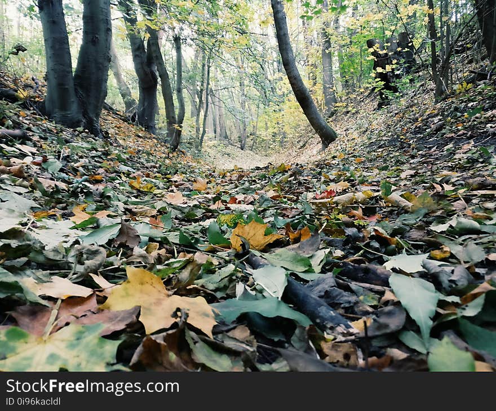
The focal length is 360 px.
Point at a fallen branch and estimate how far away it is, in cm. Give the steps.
Pixel: (318, 310)
Edge pixels: (286, 285), (351, 335)
Apparent size = √((351 − 286)² + (335 − 285)²) = 82 px
Actual size ≈ 10.4 cm
Distance = focal length × actual size / apparent size = 360 × 10.4 / 82 = 45.7 cm
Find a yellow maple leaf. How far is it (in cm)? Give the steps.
Pixel: (158, 303)
Edge pixels: (112, 288), (216, 322)
Apparent size = √((216 − 112)² + (322 − 288)²) = 109 px
Actual size ≈ 13.2 cm
Distance = focal length × actual size / apparent size = 360 × 13.2 / 109 = 43.6 cm
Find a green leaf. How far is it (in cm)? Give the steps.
Pixel: (260, 308)
Edge pixels: (210, 305), (307, 317)
Apparent size = √((307 − 210)² + (317 − 305)²) = 98 px
Actual size ≈ 12.3 cm
Distance = focal length × actual size / apparent size = 360 × 12.3 / 98 = 45.2 cm
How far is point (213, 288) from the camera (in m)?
0.55
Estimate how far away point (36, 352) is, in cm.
36.8
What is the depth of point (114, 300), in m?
0.44
